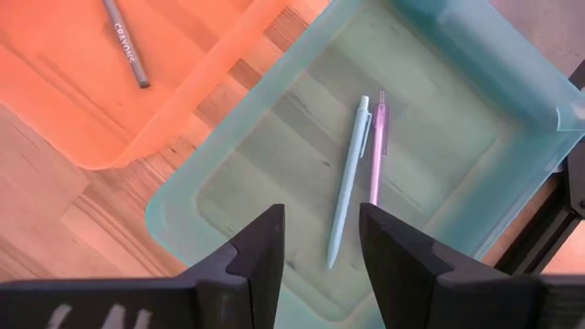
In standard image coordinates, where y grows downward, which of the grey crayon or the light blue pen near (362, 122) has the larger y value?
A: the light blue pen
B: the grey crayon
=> A
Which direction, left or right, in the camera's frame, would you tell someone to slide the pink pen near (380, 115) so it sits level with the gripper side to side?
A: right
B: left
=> B
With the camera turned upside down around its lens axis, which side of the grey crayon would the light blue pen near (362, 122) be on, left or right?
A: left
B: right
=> A
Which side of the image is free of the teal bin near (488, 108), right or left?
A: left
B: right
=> A
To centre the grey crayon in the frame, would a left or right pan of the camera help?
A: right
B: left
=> B
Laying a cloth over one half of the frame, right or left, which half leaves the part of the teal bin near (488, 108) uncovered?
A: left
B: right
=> A
